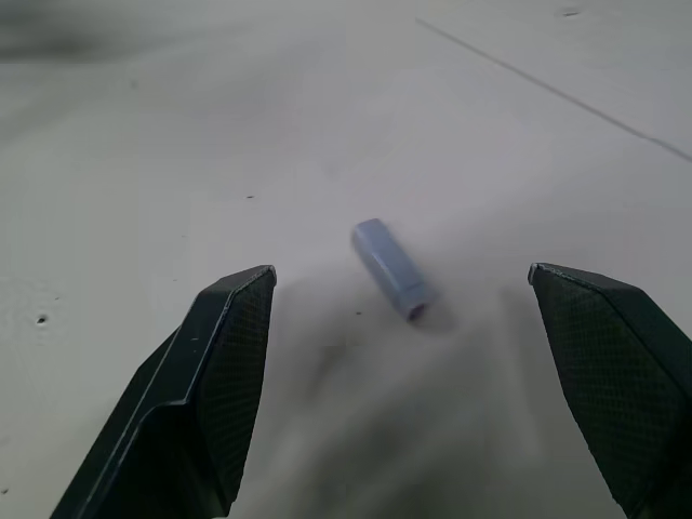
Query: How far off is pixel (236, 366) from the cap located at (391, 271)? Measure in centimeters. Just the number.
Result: 6.1
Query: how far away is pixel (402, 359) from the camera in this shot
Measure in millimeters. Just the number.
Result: 111
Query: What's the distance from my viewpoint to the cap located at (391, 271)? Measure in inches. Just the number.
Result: 4.8
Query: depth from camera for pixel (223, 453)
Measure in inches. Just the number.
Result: 2.6
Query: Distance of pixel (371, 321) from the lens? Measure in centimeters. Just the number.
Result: 11.8
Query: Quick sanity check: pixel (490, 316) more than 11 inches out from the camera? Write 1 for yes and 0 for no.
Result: 0
